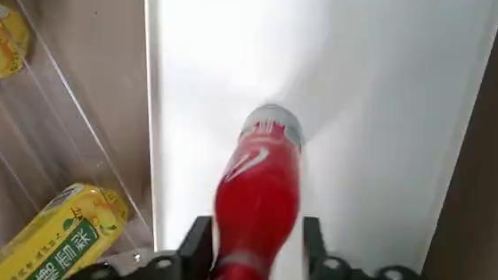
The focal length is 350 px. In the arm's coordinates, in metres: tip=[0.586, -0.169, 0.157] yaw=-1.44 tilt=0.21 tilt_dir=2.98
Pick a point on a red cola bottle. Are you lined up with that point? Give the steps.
Red cola bottle: pixel (258, 189)
Where the gripper would land: (258, 234)
Offset right in the picture ≈ -0.003 m
Offset up in the picture ≈ 0.011 m
Picture right, in the arm's axes = (cos(yaw), sin(yaw)) = (cos(-1.44), sin(-1.44)) = (0.130, -0.991)
Picture up, in the arm's axes = (-sin(yaw), cos(yaw)) = (0.991, 0.130)
Move = offset right · picture right + offset up · picture up = -0.003 · (0.130, -0.991) + 0.011 · (0.991, 0.130) = (0.011, 0.004) m
Goal = tip + move = (0.586, -0.169) + (0.011, 0.004) = (0.597, -0.165) m
Length of the move = √(0.011² + 0.004²) = 0.012 m
Lined up (within 0.02 m)? 0.012 < 0.02, so yes
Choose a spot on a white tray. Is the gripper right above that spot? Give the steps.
White tray: pixel (391, 37)
Where the gripper would land: (258, 234)
Offset right in the picture ≈ 0.086 m
Offset up in the picture ≈ 0.073 m
Picture right, in the arm's axes = (cos(yaw), sin(yaw)) = (cos(-1.44), sin(-1.44)) = (0.130, -0.991)
Picture up, in the arm's axes = (-sin(yaw), cos(yaw)) = (0.991, 0.130)
Move = offset right · picture right + offset up · picture up = 0.086 · (0.130, -0.991) + 0.073 · (0.991, 0.130) = (0.084, -0.076) m
Goal = tip + move = (0.586, -0.169) + (0.084, -0.076) = (0.670, -0.245) m
Length of the move = √(0.084² + (-0.076)²) = 0.113 m
Lined up (within 0.02 m)? 0.113 ≥ 0.02, so no
